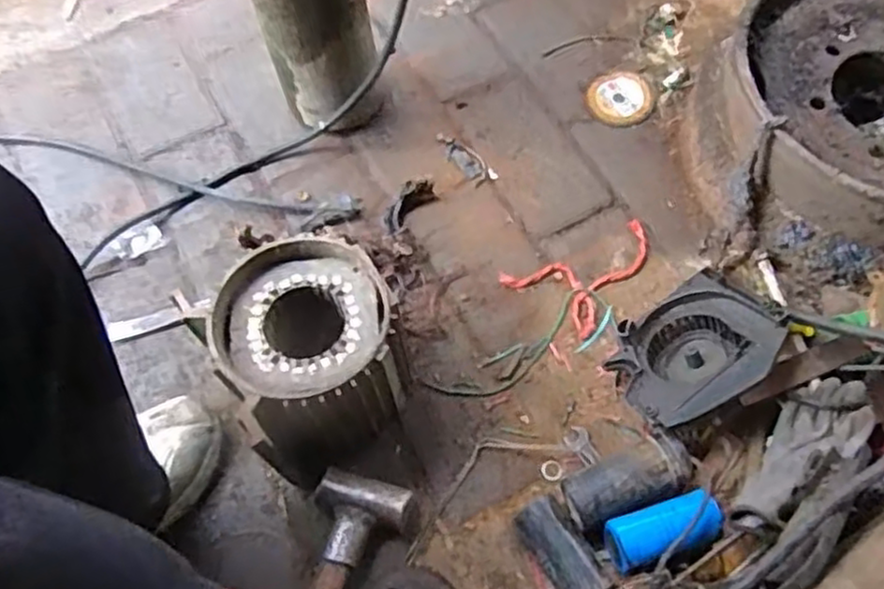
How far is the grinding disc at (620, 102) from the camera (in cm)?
97.1
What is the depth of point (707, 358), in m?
0.72
